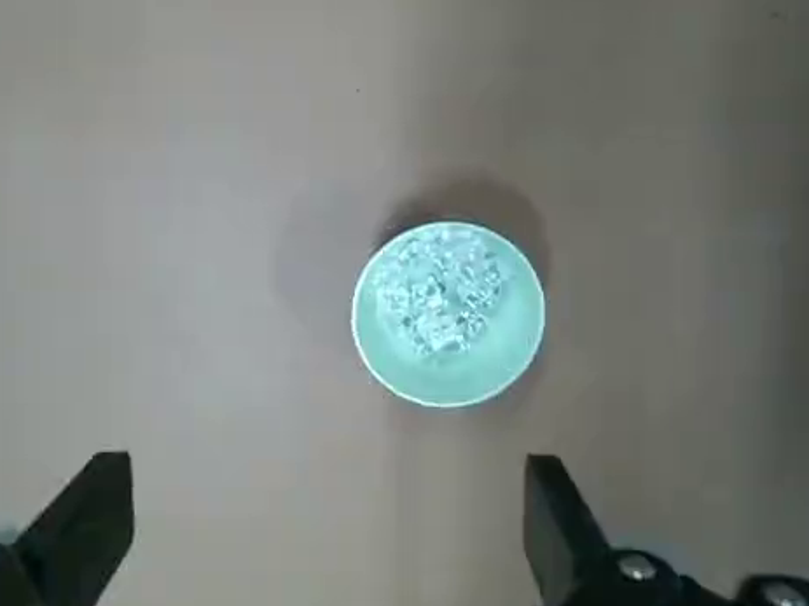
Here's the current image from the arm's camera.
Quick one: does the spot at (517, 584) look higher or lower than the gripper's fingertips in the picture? lower
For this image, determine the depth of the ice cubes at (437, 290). approx. 509 millimetres
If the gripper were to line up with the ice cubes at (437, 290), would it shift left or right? right
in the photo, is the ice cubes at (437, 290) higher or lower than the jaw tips higher
